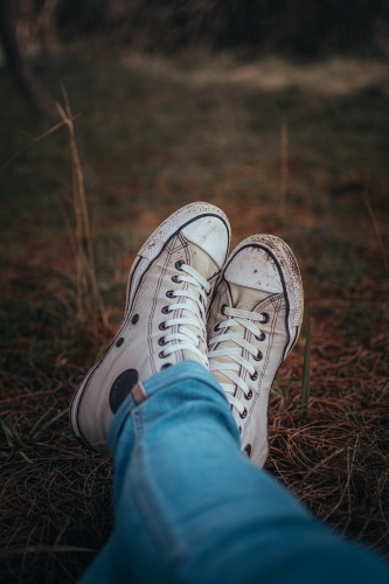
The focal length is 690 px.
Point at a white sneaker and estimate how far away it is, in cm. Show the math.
Pixel: (157, 317)
Edges: (84, 445), (217, 209)
Span in the image = sqrt((217 - 84)^2 + (445 - 209)^2) = 271 px
True span ≈ 25.6 cm
Distance = focal length * true span / span in the image = 690 * 25.6 / 271 = 65.2 cm
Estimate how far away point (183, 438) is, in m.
0.466
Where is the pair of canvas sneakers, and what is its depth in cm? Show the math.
Pixel: (199, 321)
Edges: (82, 443), (280, 240)
Span in the image = sqrt((280 - 82)^2 + (443 - 240)^2) = 284 px
True span ≈ 28.0 cm
Distance = focal length * true span / span in the image = 690 * 28.0 / 284 = 68.0 cm
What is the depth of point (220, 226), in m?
0.737
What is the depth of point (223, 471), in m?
0.443
